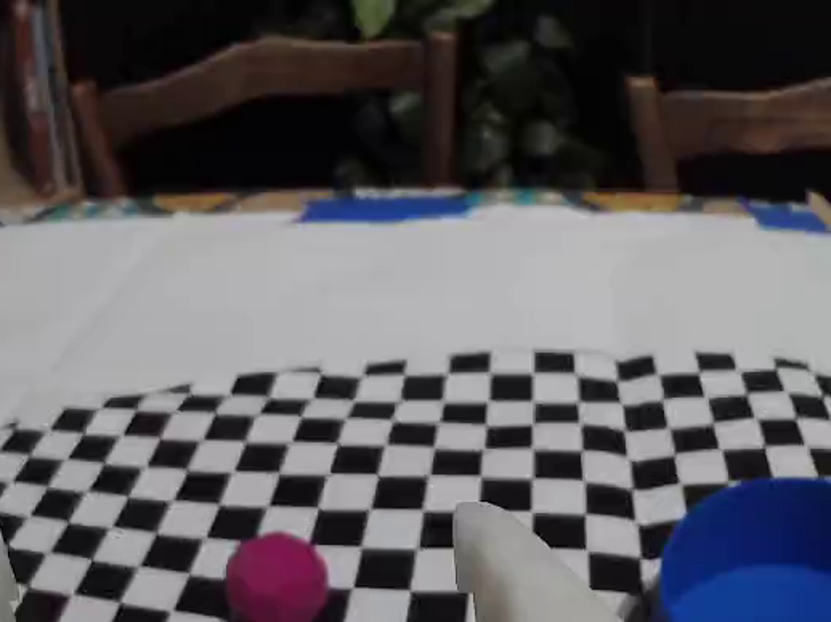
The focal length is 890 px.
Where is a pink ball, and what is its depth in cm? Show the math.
Pixel: (276, 576)
Endpoints: (228, 567), (324, 599)
Size in pixels = sqrt((324 - 228)^2 + (599 - 567)^2) = 101 px
Real size: about 3.2 cm
Distance from the camera = focal length * real size / size in pixels = 890 * 3.2 / 101 = 28.2 cm
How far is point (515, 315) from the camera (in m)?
0.452
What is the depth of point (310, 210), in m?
0.601
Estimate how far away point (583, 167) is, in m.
1.016
